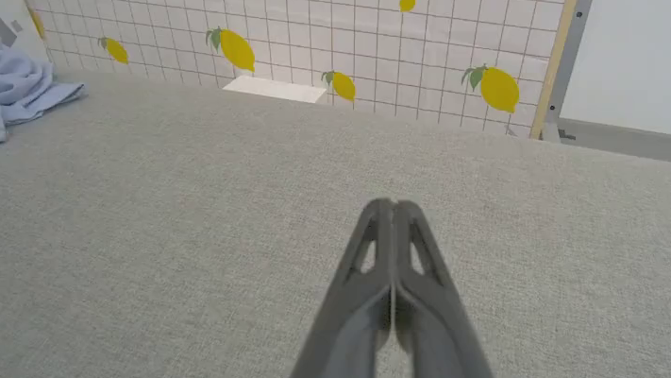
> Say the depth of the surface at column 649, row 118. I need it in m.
1.004 metres
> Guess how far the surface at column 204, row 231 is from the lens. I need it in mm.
328 millimetres
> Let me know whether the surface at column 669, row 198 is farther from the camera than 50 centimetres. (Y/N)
N
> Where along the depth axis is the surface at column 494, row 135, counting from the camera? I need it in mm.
450 millimetres
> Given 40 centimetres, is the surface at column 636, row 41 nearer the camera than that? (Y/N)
N
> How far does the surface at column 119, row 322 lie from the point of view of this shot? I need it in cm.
27.4 centimetres
